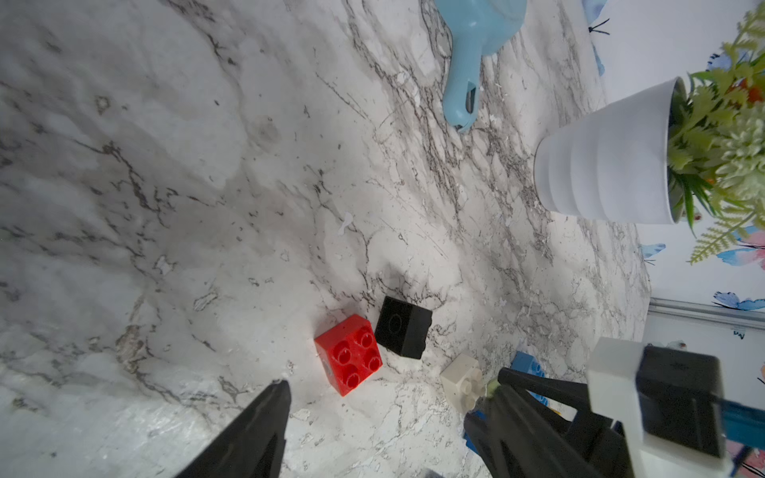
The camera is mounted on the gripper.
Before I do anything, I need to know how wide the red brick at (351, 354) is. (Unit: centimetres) 3
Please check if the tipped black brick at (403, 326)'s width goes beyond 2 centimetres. Yes
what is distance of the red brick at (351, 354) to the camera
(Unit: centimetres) 16
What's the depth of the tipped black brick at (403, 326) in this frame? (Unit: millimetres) 182
